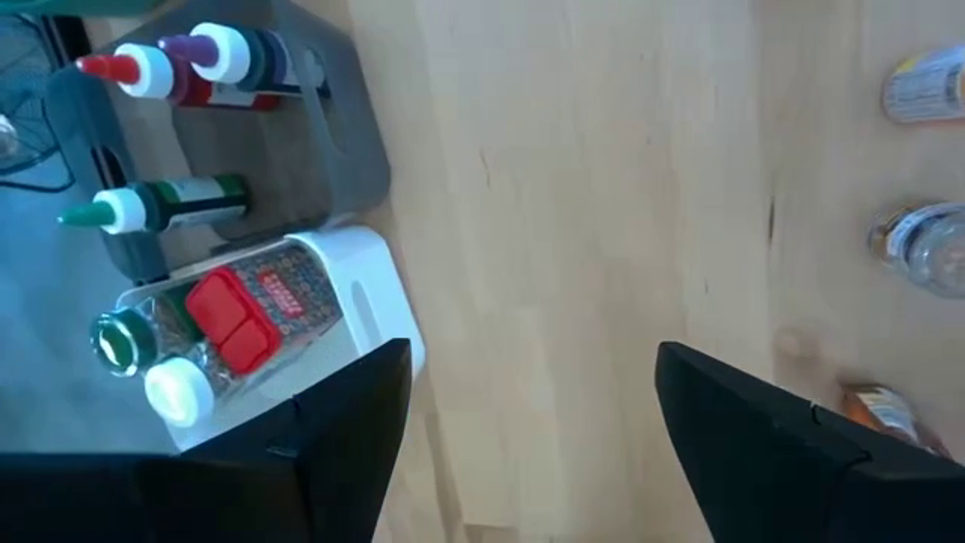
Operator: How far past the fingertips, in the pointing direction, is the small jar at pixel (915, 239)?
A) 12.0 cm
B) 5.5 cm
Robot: A
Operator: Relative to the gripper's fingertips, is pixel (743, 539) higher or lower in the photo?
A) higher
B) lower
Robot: B
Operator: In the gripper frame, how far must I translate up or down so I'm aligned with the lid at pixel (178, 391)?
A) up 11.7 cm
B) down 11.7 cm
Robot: B
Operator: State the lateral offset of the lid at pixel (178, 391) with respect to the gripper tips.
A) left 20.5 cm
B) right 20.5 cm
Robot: A
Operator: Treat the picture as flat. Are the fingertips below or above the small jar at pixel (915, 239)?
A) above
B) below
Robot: B
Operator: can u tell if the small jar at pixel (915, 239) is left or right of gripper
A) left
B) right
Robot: B
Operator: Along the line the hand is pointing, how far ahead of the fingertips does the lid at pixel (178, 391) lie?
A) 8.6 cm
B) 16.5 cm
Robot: B
